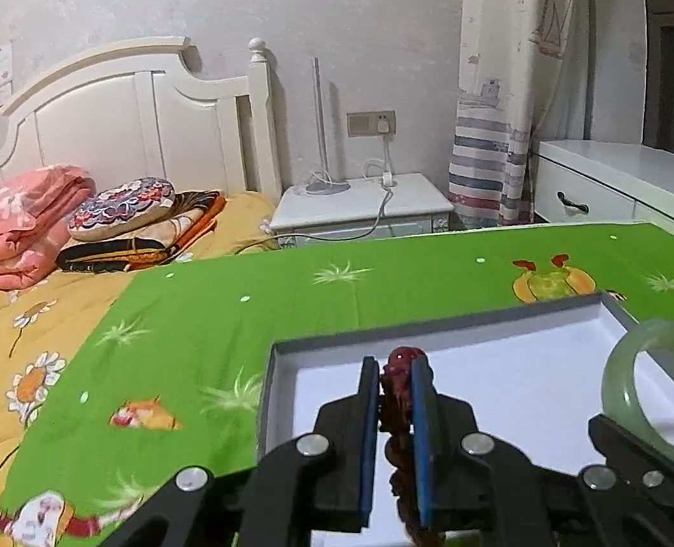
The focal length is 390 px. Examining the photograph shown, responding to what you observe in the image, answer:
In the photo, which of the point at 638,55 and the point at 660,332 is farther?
the point at 638,55

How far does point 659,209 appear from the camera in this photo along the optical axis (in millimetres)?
475

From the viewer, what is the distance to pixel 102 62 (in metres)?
1.16

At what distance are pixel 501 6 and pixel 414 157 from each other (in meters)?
0.66

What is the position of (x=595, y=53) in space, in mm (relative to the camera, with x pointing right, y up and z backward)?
(673, 607, -776)

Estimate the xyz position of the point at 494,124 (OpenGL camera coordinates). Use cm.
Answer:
(44.5, 43.7, -102.4)

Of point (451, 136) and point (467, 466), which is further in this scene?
point (451, 136)

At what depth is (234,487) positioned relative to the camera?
2.79 inches

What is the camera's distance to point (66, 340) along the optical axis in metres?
0.69

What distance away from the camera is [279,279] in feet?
1.51

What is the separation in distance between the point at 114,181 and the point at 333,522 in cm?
166.3

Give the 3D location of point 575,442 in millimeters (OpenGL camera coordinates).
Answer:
(151, -112, -205)

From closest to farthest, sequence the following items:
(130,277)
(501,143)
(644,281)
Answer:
(644,281)
(130,277)
(501,143)

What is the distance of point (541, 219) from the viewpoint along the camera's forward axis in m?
0.93

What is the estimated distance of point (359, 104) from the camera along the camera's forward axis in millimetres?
1332

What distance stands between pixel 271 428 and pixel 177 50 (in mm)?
1416

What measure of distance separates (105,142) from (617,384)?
1.69 meters

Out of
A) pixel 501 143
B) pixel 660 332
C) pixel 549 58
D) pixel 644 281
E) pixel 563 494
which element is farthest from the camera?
pixel 501 143

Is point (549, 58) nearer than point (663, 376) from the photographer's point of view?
No

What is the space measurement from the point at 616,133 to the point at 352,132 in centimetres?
90.0

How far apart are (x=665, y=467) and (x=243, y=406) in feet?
0.89

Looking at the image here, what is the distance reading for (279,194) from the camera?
4.679ft

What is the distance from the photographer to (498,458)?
68 mm
